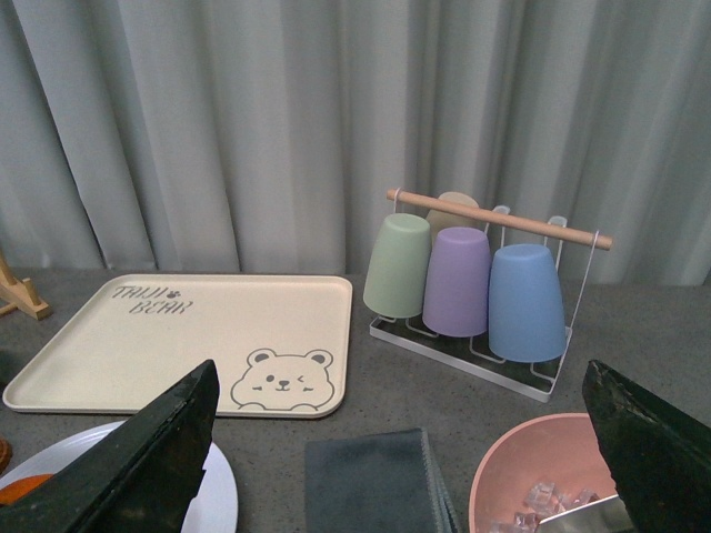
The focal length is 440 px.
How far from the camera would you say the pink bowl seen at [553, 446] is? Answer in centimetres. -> 34.0 centimeters
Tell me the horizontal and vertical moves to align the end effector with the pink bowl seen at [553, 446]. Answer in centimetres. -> right 14.5 centimeters / down 21.8 centimeters
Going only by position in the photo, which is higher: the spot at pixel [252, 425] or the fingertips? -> the fingertips
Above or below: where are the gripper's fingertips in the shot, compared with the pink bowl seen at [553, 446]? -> above
